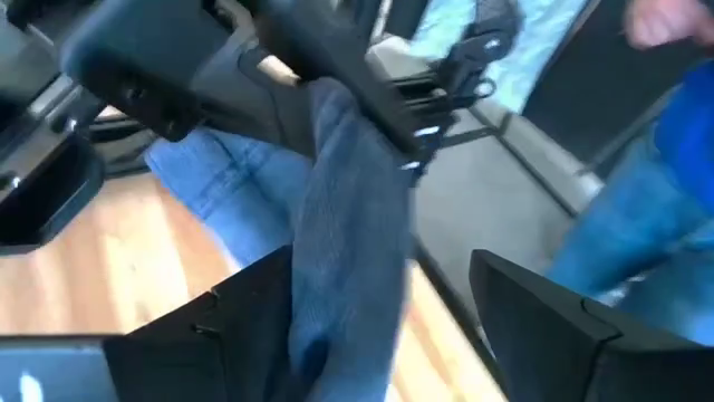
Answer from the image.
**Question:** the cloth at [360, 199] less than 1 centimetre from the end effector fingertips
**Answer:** No

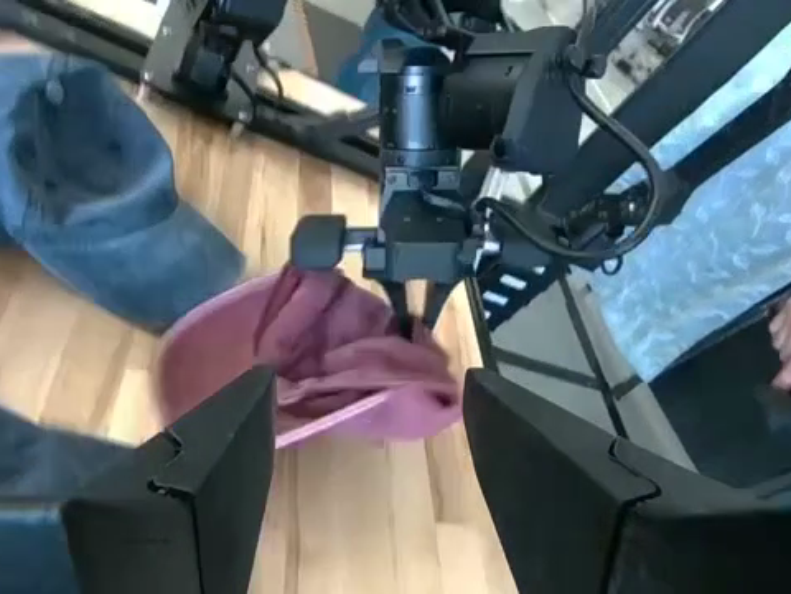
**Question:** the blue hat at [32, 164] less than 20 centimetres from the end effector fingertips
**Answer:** No

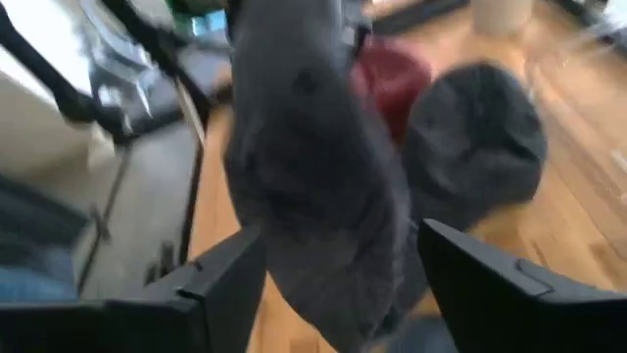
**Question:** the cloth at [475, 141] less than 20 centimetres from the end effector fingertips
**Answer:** No

